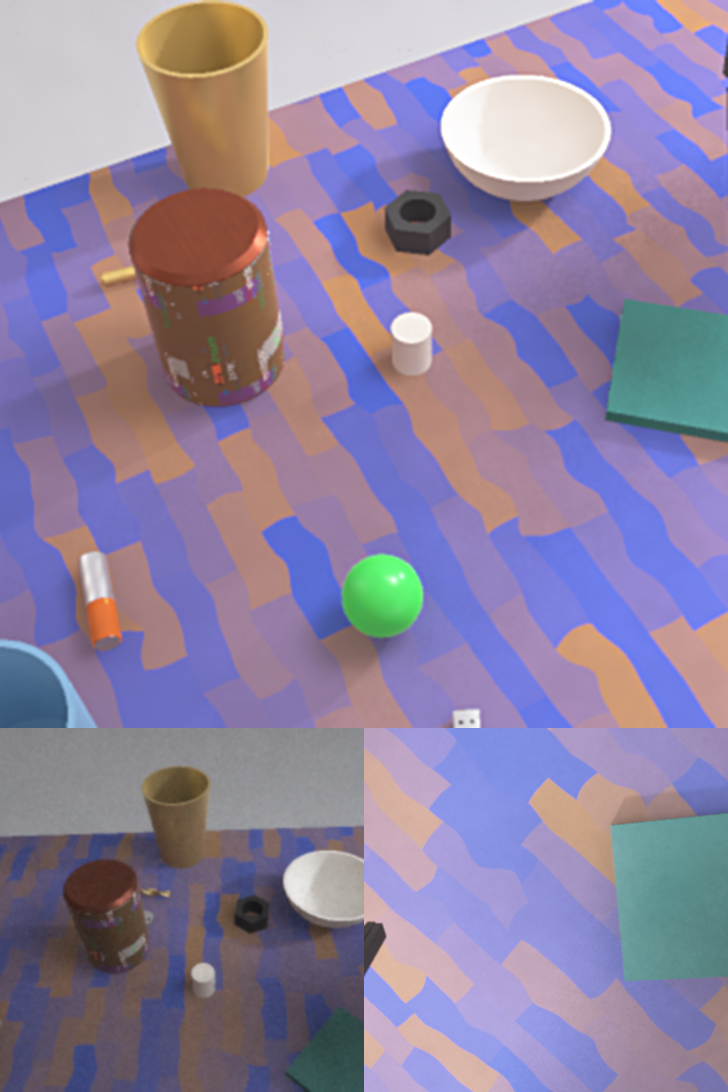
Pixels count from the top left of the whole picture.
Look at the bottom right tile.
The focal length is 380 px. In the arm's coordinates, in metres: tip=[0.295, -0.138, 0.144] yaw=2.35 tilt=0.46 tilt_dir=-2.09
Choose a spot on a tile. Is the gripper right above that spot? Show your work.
Tile: at (701, 892)
Spot straight below the gripper: (585, 875)
Gap right in the picture ≈ 0.064 m
Gap up in the picture ≈ -0.005 m
Picture right, in the arm's axes = (cos(yaw), sin(yaw)) = (cos(2.35), sin(2.35)) = (-0.703, 0.711)
Picture up, in the arm's axes = (-sin(yaw), cos(yaw)) = (-0.711, -0.703)
Move = gap right × picture right + gap up × picture up = 0.064 × (-0.703, 0.711) + (-0.005) × (-0.711, -0.703) = (-0.041, 0.049) m
Target = tip + move = (0.295, -0.138) + (-0.041, 0.049) = (0.254, -0.089) m
Distance to move = √((-0.041)² + 0.049²) = 0.064 m
Lined up (within 0.02 m)? 0.064 ≥ 0.02, so no
